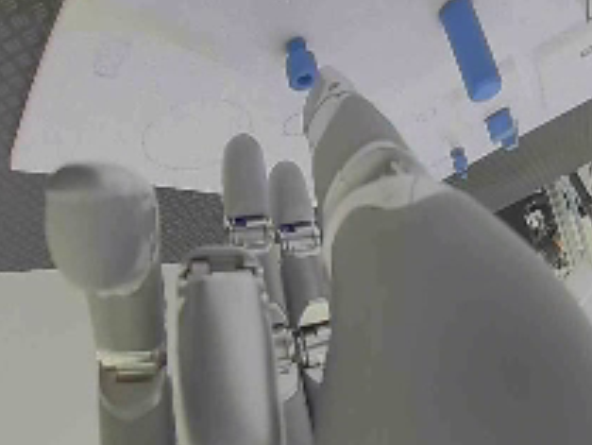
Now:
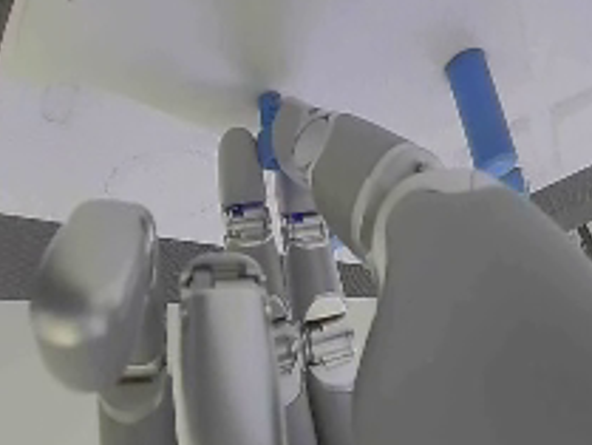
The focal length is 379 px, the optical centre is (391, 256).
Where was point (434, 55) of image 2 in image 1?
[430, 1]
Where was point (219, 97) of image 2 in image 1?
[252, 43]
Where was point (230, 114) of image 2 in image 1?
[261, 60]
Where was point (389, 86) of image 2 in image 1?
[393, 30]
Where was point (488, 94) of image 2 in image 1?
[476, 30]
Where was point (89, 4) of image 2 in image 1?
out of view
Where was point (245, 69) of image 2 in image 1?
[275, 16]
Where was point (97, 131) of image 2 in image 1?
[142, 82]
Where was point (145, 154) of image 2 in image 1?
[182, 103]
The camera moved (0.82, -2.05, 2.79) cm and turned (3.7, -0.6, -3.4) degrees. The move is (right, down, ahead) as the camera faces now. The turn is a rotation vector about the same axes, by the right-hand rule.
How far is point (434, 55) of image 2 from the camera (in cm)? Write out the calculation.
Match in image 1: (430, 1)
Lens distortion: too large to triangulate
Depth ≈ 13.7 cm
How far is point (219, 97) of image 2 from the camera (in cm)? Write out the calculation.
Match in image 1: (252, 43)
Lens distortion: too large to triangulate
Depth ≈ 12.4 cm
